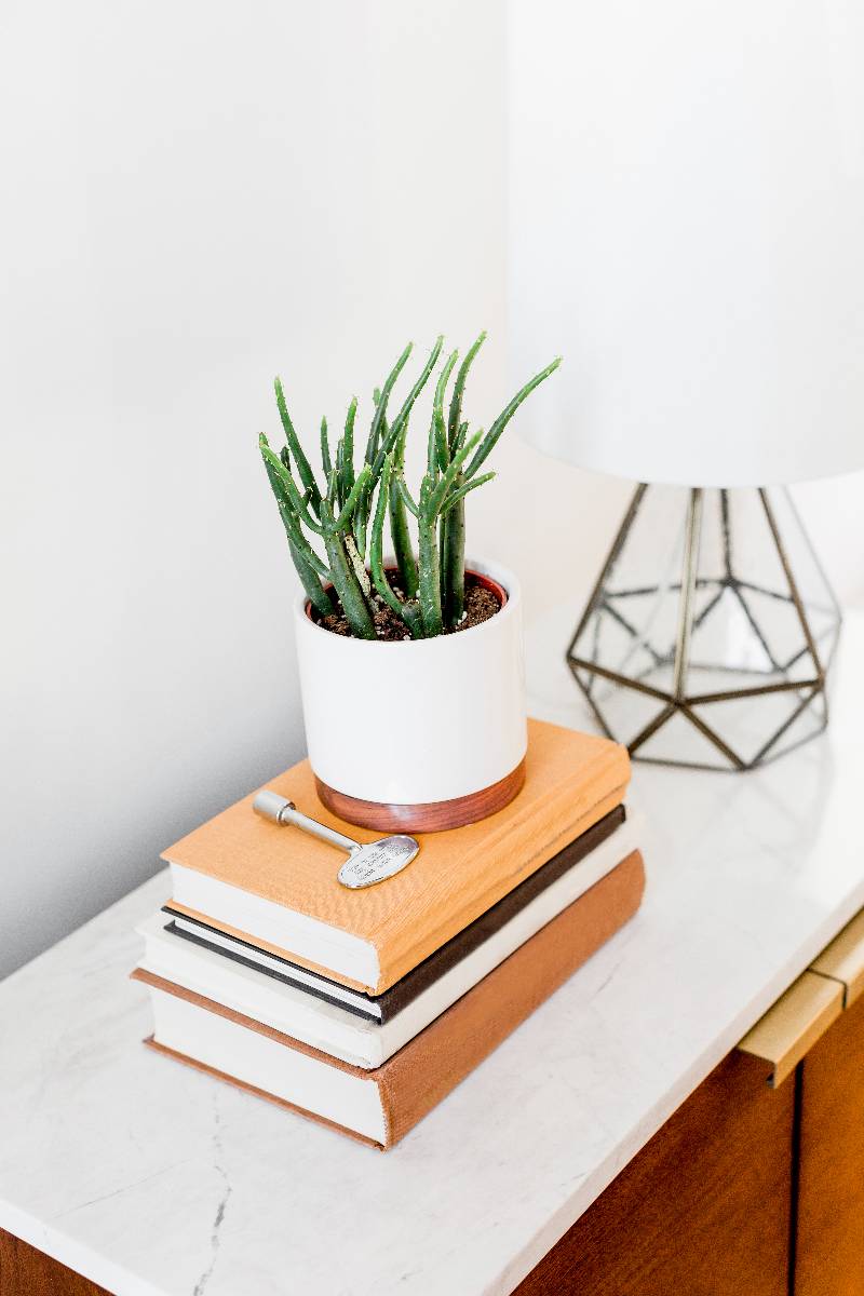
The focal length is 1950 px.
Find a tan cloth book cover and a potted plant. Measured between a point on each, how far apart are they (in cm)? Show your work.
Tan cloth book cover: at (462, 1017), depth ≈ 100.2 cm
Potted plant: at (404, 613), depth ≈ 101.6 cm
Offset across the image ≈ 21.0 cm
Depth offset = 101.6 - 100.2 = 1.4 cm
Straight-line distance = √(offset across the image² + depth offset²) = √(21.0² + 1.4²) = 21.0 cm
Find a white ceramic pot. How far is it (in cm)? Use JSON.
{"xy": [417, 718], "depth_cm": 100.2}
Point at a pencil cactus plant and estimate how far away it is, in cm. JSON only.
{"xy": [389, 501], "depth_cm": 107.6}
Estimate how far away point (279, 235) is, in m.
1.182
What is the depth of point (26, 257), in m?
1.040
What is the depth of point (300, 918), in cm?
96.9
